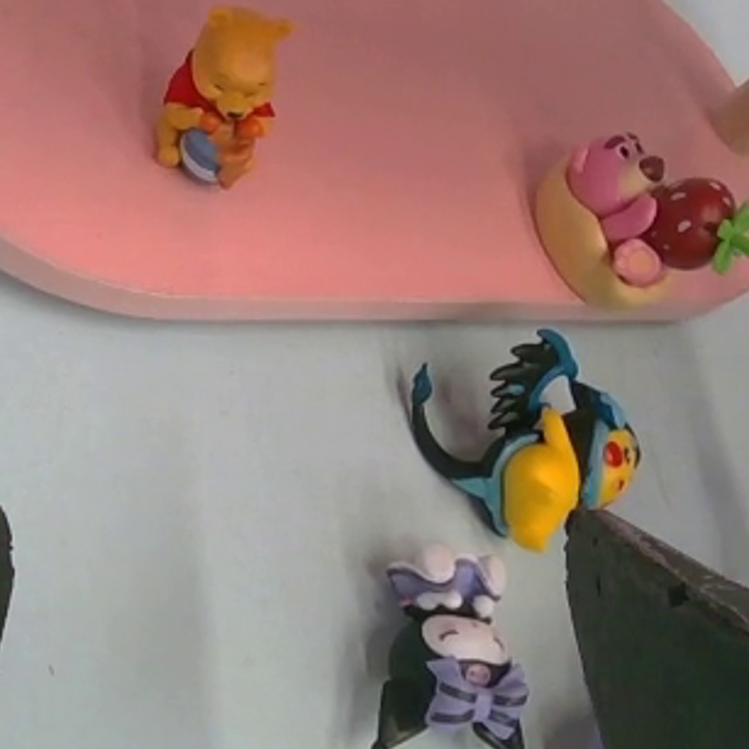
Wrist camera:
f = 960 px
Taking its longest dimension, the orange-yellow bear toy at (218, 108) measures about 1.9 inches.
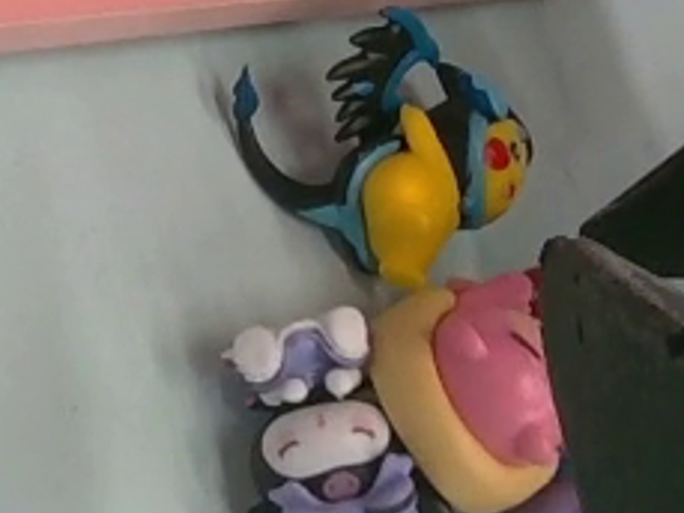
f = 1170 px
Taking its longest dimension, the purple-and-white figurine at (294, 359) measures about 1.2 inches.
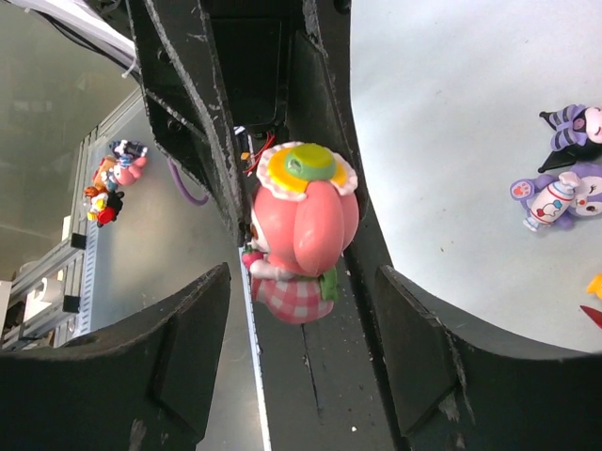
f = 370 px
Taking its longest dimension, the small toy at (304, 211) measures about 2.4 inches.
